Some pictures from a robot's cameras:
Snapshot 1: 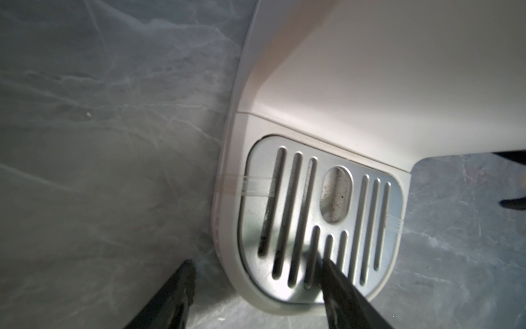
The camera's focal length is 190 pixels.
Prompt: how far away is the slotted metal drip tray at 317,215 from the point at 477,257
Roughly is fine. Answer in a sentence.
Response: The Euclidean distance from the point at 477,257 to the slotted metal drip tray at 317,215 measures 23 cm.

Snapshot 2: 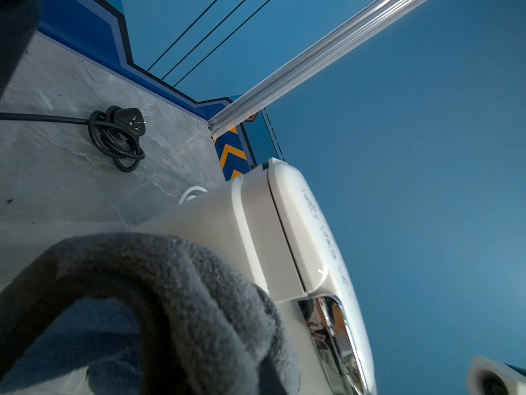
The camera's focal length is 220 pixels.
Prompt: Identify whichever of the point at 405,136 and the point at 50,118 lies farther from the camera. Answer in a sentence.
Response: Of the point at 405,136 and the point at 50,118, the more distant from the viewpoint is the point at 405,136.

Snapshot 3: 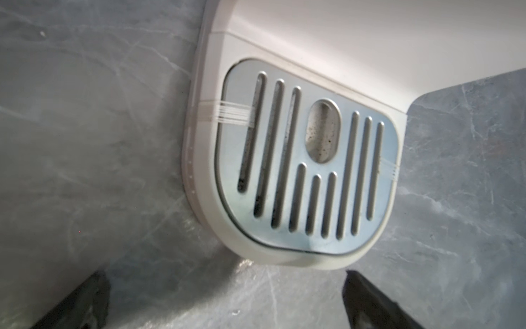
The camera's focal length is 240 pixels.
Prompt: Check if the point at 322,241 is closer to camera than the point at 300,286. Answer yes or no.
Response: yes

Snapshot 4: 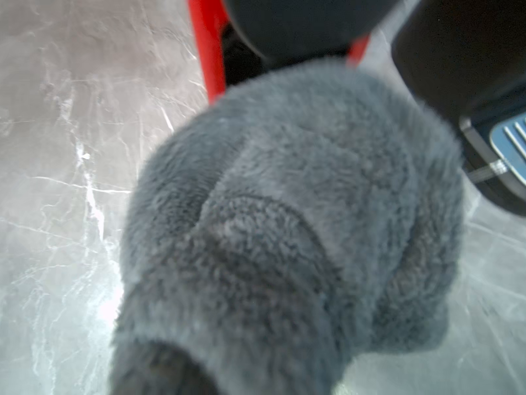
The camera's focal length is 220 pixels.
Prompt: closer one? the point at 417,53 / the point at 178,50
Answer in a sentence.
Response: Comparing the point at 417,53 with the point at 178,50, the nearer to the camera is the point at 417,53.

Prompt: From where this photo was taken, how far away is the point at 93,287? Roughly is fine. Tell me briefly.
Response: The depth of the point at 93,287 is 19 cm.

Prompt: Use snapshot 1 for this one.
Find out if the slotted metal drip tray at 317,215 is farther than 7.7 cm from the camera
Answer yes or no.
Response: yes

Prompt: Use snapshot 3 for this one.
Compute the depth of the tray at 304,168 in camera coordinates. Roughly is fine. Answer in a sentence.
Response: In camera coordinates, the tray at 304,168 has a depth of 11 cm.

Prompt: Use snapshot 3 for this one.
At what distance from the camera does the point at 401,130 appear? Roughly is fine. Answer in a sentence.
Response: The distance from the camera to the point at 401,130 is 15 cm.

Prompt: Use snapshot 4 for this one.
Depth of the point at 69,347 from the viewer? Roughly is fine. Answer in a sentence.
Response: The camera is separated from the point at 69,347 by 18 cm.

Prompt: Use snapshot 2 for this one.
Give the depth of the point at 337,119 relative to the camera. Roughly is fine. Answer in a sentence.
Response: Relative to the camera, the point at 337,119 sits at a depth of 57 cm.

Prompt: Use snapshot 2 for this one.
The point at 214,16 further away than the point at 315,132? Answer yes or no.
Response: no

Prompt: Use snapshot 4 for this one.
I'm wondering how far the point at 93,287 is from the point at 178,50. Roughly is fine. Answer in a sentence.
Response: Measured point to point, the point at 178,50 and the point at 93,287 are 25 cm apart.

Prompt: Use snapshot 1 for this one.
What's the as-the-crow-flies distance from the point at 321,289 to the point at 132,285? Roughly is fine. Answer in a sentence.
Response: The 3D distance between the point at 321,289 and the point at 132,285 comes to 9 cm.

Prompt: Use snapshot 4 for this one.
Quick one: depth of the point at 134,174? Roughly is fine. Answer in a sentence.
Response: In camera coordinates, the point at 134,174 has a depth of 21 cm.

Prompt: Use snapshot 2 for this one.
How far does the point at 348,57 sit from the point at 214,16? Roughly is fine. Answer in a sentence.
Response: The distance separating the point at 214,16 and the point at 348,57 is roughly 34 cm.

